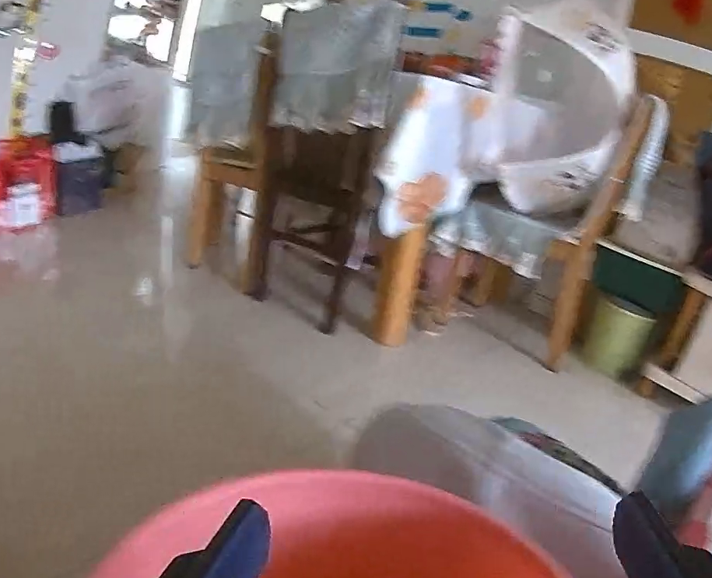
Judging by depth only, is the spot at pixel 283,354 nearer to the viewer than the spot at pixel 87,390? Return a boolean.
False

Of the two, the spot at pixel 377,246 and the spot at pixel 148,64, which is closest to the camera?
spot at pixel 377,246

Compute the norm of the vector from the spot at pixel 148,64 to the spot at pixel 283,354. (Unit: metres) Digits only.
2.40

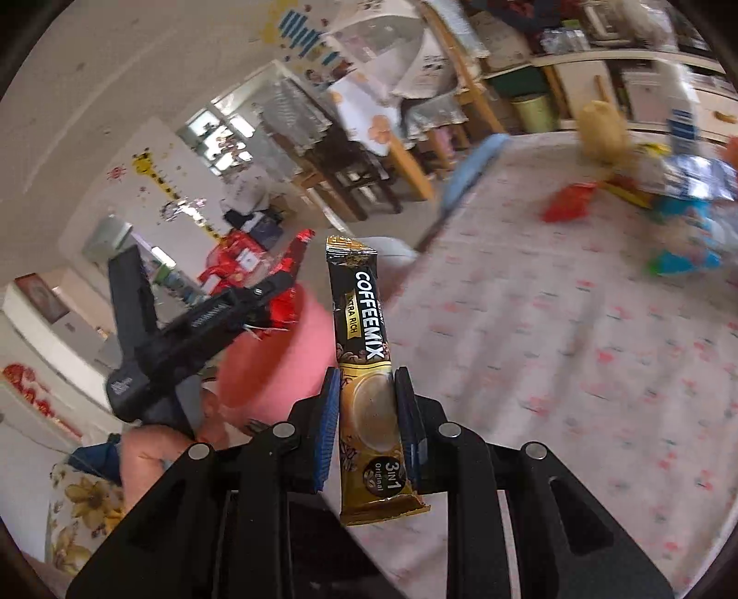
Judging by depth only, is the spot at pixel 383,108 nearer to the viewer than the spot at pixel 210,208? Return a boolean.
True

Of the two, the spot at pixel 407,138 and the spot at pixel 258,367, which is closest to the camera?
spot at pixel 258,367

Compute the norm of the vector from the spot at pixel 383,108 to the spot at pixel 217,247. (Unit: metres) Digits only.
2.53

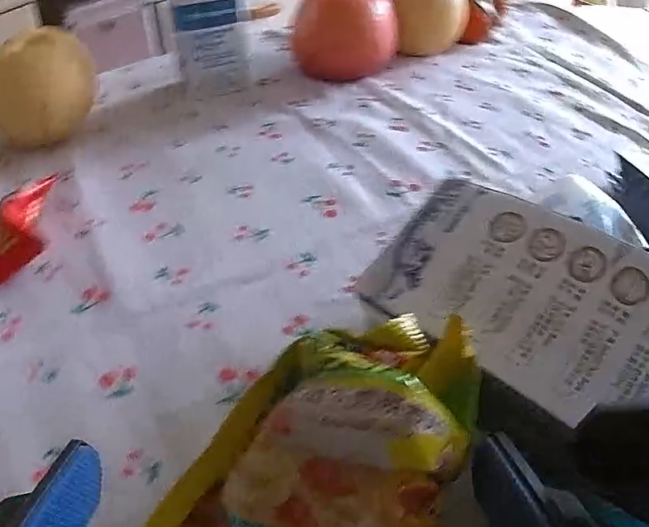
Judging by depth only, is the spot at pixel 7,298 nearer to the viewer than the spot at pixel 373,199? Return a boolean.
True

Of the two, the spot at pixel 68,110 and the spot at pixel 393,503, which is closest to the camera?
spot at pixel 393,503

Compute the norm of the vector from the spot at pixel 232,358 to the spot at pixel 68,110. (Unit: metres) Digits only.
0.21

